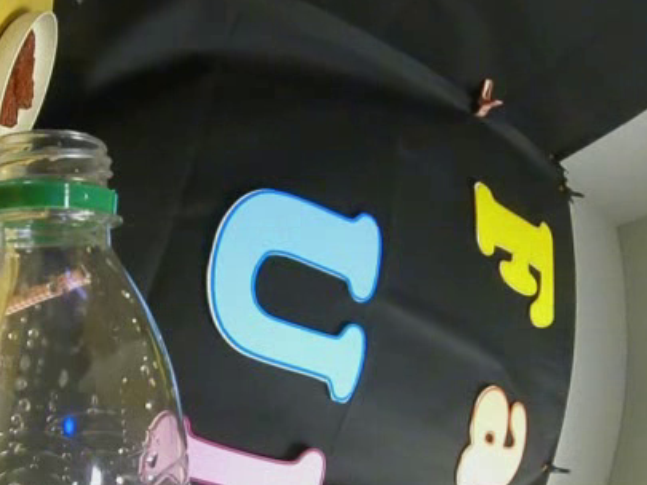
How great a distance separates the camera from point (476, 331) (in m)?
1.05

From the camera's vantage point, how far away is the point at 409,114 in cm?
117.9

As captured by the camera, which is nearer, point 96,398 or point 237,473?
point 96,398

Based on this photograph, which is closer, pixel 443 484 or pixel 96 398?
pixel 96 398

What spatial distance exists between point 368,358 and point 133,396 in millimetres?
796

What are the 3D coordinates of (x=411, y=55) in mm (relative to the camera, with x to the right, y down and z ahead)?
(266, -507, 1197)

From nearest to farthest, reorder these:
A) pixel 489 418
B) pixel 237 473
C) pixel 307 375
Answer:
pixel 237 473 < pixel 307 375 < pixel 489 418

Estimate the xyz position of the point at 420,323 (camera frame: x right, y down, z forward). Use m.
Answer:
(0.186, 0.154, 0.951)

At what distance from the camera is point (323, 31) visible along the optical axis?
1089 mm

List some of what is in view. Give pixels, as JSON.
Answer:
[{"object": "clear plastic bottle", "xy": [48, 444]}]

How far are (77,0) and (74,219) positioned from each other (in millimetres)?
981

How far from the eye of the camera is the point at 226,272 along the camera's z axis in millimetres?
752

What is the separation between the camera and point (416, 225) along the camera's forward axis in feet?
3.39

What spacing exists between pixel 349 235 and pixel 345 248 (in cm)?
3.0

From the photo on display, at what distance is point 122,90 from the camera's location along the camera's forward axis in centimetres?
80.5

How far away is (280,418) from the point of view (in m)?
0.72

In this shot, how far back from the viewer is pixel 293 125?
95.1 cm

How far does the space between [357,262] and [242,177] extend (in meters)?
0.25
